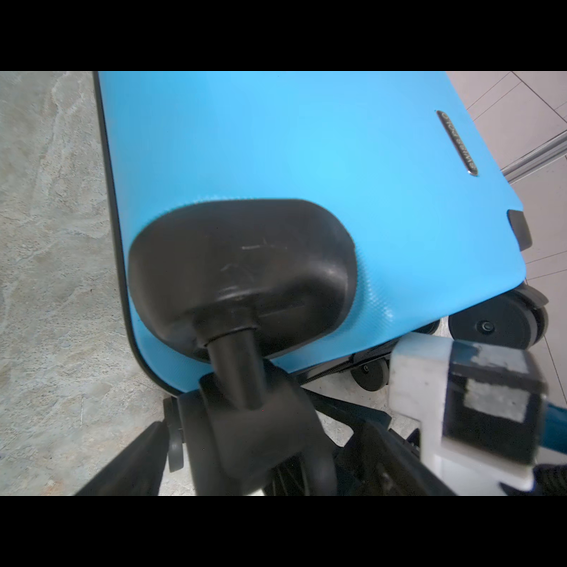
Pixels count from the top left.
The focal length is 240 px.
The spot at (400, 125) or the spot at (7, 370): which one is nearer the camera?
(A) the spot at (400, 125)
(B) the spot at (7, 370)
(A) the spot at (400, 125)
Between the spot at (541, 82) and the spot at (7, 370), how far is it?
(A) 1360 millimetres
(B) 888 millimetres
(B) 888 millimetres
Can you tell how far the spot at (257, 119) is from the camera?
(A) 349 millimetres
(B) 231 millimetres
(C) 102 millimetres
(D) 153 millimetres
(C) 102 millimetres
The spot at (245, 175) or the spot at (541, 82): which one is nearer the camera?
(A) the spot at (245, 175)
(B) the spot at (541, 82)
(A) the spot at (245, 175)
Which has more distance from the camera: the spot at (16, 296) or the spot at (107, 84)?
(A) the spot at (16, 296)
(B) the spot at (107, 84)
(A) the spot at (16, 296)
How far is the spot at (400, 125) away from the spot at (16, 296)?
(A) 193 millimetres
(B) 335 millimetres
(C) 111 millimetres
(B) 335 millimetres
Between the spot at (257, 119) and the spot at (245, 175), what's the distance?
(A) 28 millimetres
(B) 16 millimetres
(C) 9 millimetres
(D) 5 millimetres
(A) 28 millimetres
